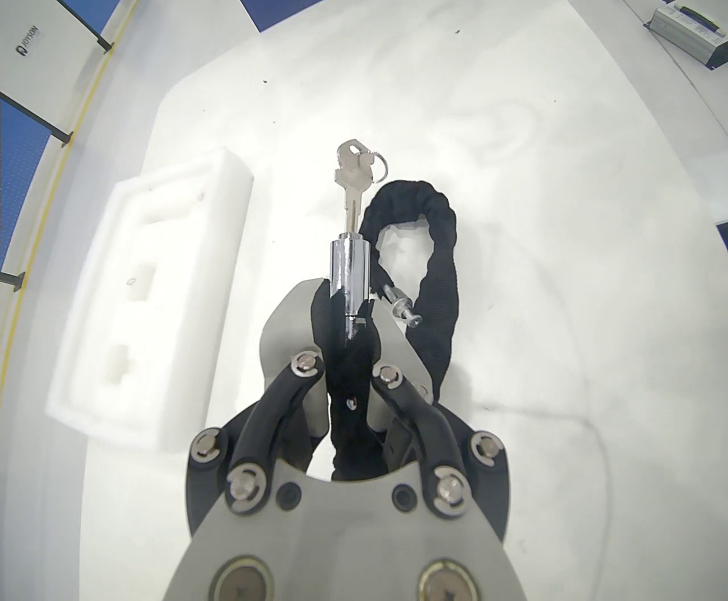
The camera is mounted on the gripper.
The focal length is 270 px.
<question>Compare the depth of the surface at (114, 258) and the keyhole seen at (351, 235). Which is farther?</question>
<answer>surface at (114, 258)</answer>
